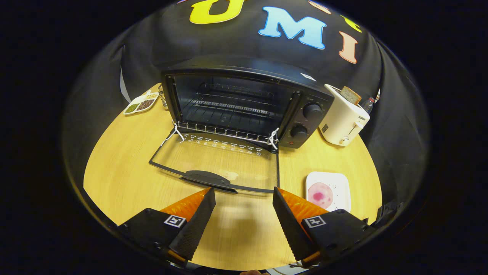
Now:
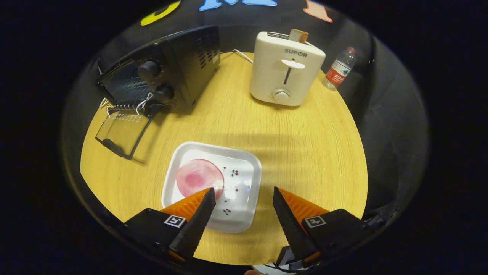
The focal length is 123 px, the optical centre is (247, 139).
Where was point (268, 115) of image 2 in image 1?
[336, 153]
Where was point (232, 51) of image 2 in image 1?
hidden
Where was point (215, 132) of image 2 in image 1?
[320, 166]
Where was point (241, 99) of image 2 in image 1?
[320, 141]
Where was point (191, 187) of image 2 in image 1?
[322, 205]
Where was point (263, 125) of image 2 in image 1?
[337, 160]
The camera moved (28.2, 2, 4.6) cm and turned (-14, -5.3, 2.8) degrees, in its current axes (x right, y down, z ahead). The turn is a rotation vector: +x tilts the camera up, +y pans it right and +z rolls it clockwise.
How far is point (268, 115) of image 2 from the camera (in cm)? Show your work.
Match in image 1: (336, 153)
Lens distortion: too large to triangulate
Depth by eye ≈ 25.4 cm
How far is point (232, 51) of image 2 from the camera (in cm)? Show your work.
Match in image 1: hidden, so can't triangulate
Depth by eye ≈ 46.3 cm
